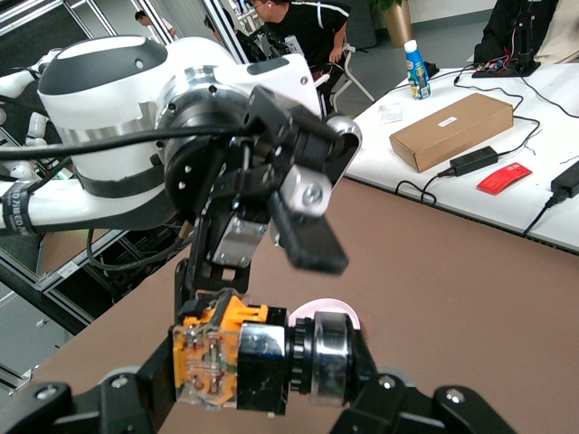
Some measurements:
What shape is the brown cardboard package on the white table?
It is a long rectangular box.

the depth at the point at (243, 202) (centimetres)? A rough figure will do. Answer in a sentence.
The scene depth at the point at (243, 202) is 22 cm.

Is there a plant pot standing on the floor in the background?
Yes, a tan pot stands on the floor near the top of the photo.

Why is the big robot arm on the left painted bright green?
It's actually white with grey parts.

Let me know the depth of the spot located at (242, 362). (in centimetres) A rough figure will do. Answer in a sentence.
Along the camera's viewing axis, the spot located at (242, 362) is 12 cm out.

